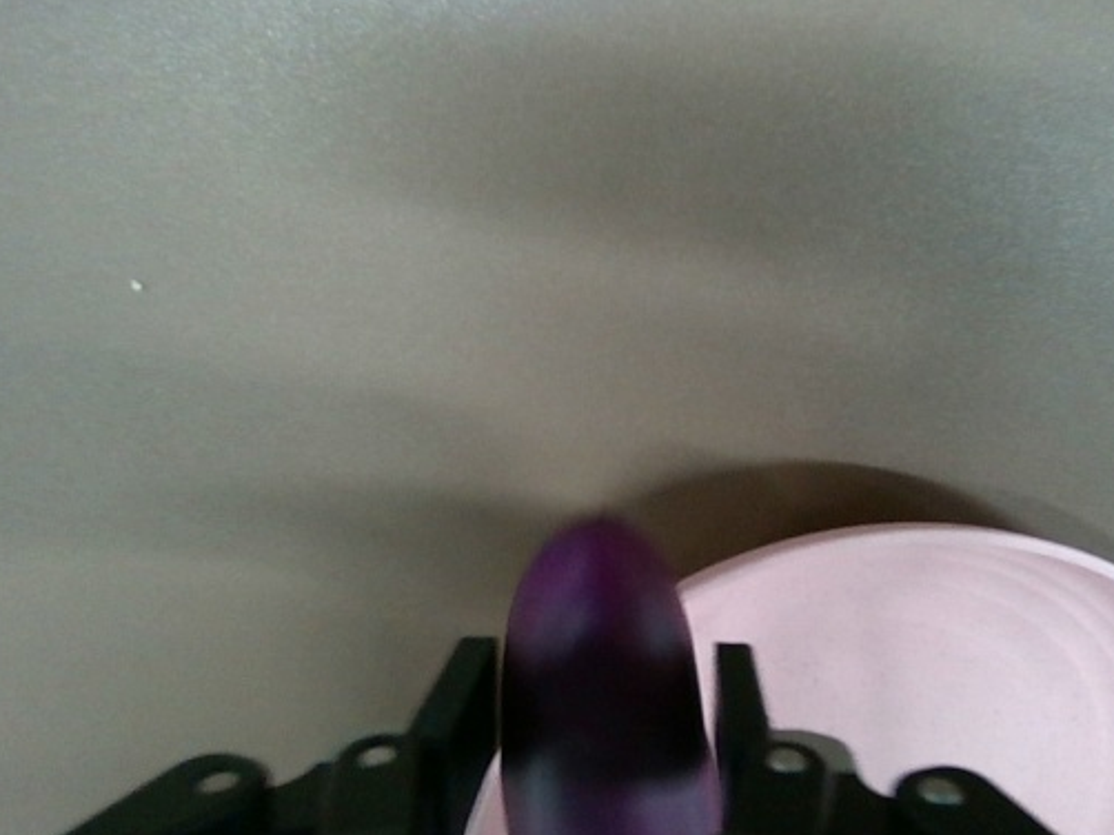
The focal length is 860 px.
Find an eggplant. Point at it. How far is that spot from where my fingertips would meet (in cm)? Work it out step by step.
Where the fingertips would meet: pixel (603, 721), depth ≈ 16.4 cm
Eggplant: pixel (609, 765), depth ≈ 13.3 cm
Forward = object depth - fingertip depth = 13.3 - 16.4 = -3.1 cm
Right of the fingertips ≈ 0.3 cm
Down from the fingertips ≈ -0.5 cm
Total distance = sqrt(forward^2 + right^2 + down^2) = sqrt((-3.1)^2 + 0.3^2 + (-0.5)^2) = 3.2 cm
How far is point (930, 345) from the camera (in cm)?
19.3
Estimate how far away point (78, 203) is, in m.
0.169
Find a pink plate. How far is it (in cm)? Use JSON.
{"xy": [1013, 658], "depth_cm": 21.6}
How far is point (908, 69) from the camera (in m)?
0.173
